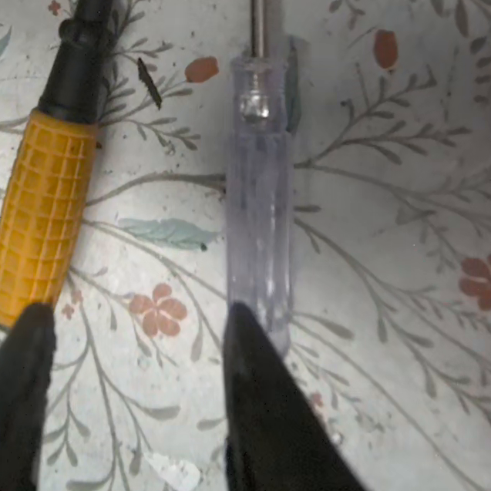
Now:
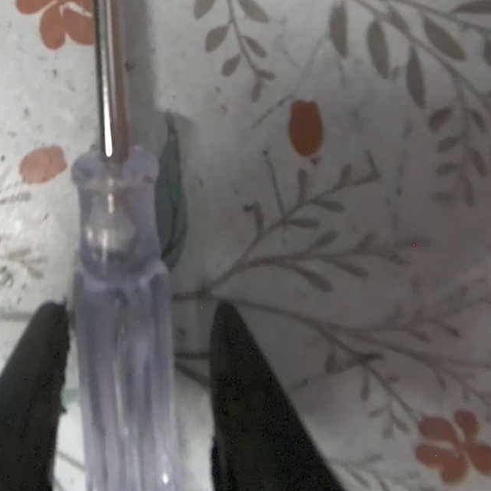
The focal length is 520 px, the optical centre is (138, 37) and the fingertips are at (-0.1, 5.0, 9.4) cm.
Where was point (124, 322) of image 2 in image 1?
[264, 163]
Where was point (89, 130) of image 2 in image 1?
[235, 46]
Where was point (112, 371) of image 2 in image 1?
[254, 198]
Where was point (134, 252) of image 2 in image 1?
[271, 116]
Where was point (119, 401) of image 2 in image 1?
[257, 221]
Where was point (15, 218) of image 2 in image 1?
[179, 106]
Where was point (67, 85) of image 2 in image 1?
[222, 16]
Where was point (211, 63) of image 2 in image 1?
[322, 3]
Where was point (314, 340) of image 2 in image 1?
[388, 199]
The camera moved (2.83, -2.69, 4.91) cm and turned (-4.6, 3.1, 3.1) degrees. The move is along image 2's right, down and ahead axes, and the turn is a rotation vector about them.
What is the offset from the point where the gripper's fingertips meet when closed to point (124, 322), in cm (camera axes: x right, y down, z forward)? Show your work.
Same point in image 1: (264, 163)
Lens distortion: small
Without the rotation = (264, 163) rotated by (4.6, -3.1, -3.1) degrees = (238, 112)
Shift in y = 112 - 322 = -210 px
Pixels from centre = 112 - 37 = 75 px
Depth = (focal length * move down - pixels from centre * move ahead) / shift = (520 * (-2.69) - 75 * 4.91) / (-210) = (-1398.8 - 368.25) / (-210) = -1767.05 / (-210) = 8.4 cm
Right of the camera: about -0.2 cm
Down from the camera: about 4.3 cm
From the fingertips = (right, down, depth) - fingertips = (-0.2, 4.3, 8.4) - (-0.1, 5.0, 9.4) = (-0.1, -0.7, -1.0) cm
Would the fingertips close on that exact spot? maybe
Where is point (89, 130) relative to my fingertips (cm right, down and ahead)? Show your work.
Same point in image 1: (235, 46)
Lens distortion: small
Without the rotation = (235, 46) rotated by (4.6, -3.1, -3.1) degrees = (206, 0)
Shift in y = 0 - 130 = -130 px
Pixels from centre = 0 - 37 = -37 px
Depth = (focal length * move down - pixels from centre * move ahead) / shift = (520 * (-2.69) - (-37) * 4.91) / (-130) = (-1398.8 - (-181.67)) / (-130) = -1217.13 / (-130) = 9.4 cm
Right of the camera = (x - centre x) * depth / focal length = (89 - 138) * 9.4 / 520 = -0.9 cm
Down from the camera = (y - centre y) * depth / focal length = (130 - 37) * 9.4 / 520 = 1.7 cm
From the fingertips = (right, down, depth) - fingertips = (-0.9, 1.7, 9.4) - (-0.1, 5.0, 9.4) = (-0.8, -3.3, 0.0) cm
Would the fingertips close on that exact spot? no
